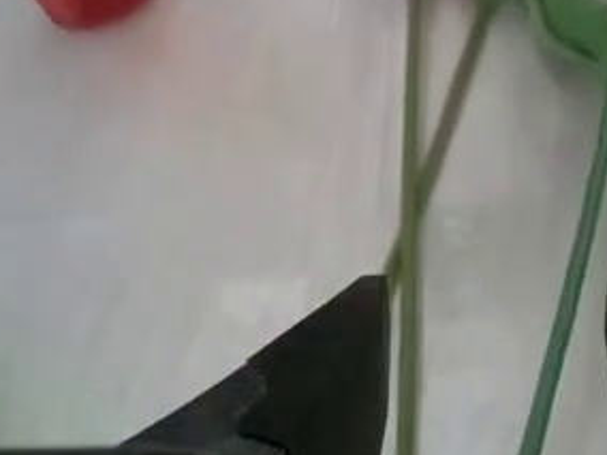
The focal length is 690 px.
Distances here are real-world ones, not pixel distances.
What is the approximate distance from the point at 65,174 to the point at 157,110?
0.04 metres

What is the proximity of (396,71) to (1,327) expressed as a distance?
151 mm

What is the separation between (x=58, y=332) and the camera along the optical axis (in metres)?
0.23

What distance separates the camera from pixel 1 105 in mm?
296

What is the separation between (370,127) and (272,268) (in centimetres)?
5.8

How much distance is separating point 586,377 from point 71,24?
0.24m

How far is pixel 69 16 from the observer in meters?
0.30

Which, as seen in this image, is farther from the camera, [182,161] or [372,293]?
[182,161]

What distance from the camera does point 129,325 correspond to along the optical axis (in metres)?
0.22

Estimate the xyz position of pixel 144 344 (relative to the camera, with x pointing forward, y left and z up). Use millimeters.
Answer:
(216, 45, -34)

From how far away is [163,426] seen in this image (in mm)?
67

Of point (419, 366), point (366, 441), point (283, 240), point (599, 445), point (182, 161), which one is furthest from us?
point (182, 161)

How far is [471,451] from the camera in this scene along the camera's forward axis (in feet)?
0.55

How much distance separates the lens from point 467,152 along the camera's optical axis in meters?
0.21

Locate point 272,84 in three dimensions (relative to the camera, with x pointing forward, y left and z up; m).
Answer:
(0.256, 0.010, 0.052)

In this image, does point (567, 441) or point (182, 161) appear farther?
point (182, 161)

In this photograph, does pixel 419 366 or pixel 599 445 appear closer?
pixel 599 445

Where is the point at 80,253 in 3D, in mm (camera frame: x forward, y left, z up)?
(242, 70, -8)

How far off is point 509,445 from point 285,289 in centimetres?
7.9

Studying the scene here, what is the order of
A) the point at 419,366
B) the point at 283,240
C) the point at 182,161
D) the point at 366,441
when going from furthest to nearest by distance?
the point at 182,161
the point at 283,240
the point at 419,366
the point at 366,441

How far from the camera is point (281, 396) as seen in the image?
0.229 ft

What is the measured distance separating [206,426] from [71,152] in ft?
0.73

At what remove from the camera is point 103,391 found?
0.695 feet
